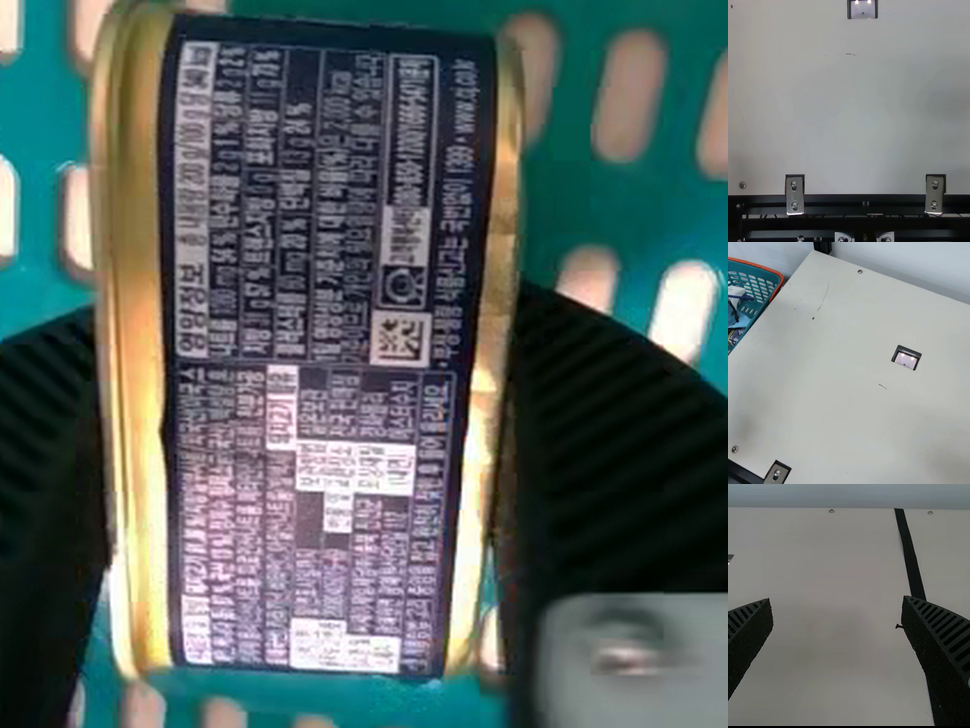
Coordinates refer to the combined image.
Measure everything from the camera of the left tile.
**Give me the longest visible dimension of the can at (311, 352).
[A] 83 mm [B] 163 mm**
A

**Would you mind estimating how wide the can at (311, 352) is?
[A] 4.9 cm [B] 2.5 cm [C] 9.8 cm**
A

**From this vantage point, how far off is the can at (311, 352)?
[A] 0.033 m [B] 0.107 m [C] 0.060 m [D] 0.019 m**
B

